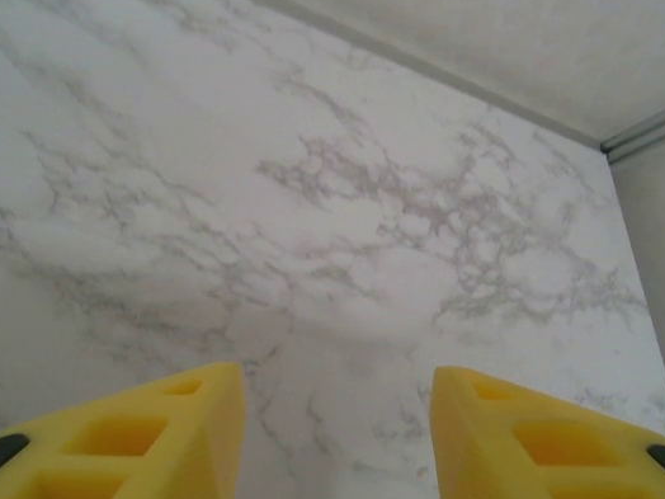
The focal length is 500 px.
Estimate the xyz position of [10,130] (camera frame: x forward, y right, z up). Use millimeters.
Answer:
(295, -193, 72)

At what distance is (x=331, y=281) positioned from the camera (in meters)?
0.387

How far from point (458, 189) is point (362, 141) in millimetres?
122

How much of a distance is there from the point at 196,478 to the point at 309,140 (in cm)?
37.3

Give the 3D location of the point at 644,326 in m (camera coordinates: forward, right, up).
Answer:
(0.625, 0.395, -0.098)

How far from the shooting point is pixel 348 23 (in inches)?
19.82

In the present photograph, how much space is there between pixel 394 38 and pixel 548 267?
1.001 feet

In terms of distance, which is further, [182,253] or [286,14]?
[286,14]

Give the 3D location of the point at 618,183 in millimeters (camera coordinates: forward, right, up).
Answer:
(759, 443, 102)

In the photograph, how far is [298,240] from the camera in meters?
0.382

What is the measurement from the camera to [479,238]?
0.502 meters

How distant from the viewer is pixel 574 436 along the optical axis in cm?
7.0

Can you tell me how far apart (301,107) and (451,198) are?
177 mm

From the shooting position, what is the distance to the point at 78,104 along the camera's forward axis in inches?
12.67

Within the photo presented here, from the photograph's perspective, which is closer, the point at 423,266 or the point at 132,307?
the point at 132,307

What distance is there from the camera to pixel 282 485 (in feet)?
1.038

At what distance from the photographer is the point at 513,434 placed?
2.75 inches

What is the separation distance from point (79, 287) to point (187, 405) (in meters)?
0.249

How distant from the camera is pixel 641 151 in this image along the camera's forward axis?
0.737 metres

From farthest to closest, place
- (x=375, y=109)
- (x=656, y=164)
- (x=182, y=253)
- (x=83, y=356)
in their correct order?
(x=656, y=164), (x=375, y=109), (x=182, y=253), (x=83, y=356)

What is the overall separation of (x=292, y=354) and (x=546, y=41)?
0.459m

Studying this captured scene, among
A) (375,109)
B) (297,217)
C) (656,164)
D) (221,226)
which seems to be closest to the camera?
(221,226)

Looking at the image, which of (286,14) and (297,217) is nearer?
(297,217)
